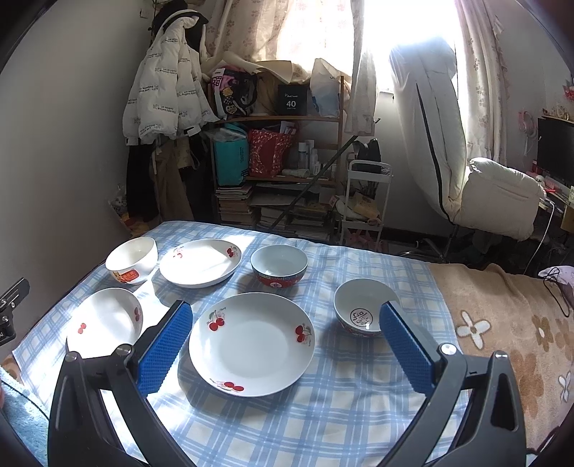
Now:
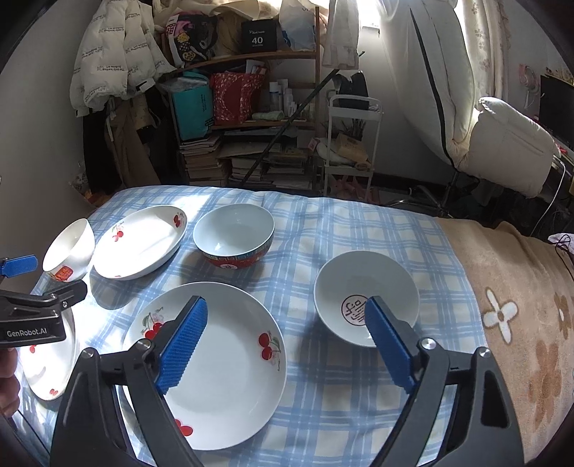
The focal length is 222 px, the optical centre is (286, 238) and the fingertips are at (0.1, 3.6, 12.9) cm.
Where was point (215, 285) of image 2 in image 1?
[267, 295]
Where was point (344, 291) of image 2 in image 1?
[352, 304]
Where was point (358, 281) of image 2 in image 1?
[362, 299]
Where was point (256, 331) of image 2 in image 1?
[293, 324]
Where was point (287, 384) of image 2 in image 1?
[313, 359]
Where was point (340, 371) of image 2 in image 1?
[348, 353]
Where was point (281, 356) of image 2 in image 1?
[312, 337]
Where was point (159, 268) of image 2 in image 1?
[219, 283]
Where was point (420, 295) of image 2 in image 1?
[405, 311]
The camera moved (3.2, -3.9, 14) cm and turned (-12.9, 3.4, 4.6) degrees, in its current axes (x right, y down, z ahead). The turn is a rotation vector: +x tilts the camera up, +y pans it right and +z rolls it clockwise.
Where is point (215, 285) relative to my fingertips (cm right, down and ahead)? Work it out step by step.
Same point in image 1: (267, 295)
Lens distortion: too large to triangulate
Depth: about 24.3 cm
Right of the camera: about -8.1 cm
Down from the camera: about 5.4 cm
Offset = (right, down, depth) - fingertips = (-8.1, 5.4, 24.3) - (0.1, 3.6, 12.9) = (-8.2, 1.8, 11.4) cm
Between the fingers? no
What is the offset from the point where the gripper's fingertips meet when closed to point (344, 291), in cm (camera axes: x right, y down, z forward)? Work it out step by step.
Same point in image 1: (352, 304)
Lens distortion: too large to triangulate
Depth: about 25.1 cm
Right of the camera: about 6.9 cm
Down from the camera: about 6.3 cm
Offset = (right, down, depth) - fingertips = (6.9, 6.3, 25.1) - (0.1, 3.6, 12.9) = (6.8, 2.7, 12.2) cm
Between the fingers? no
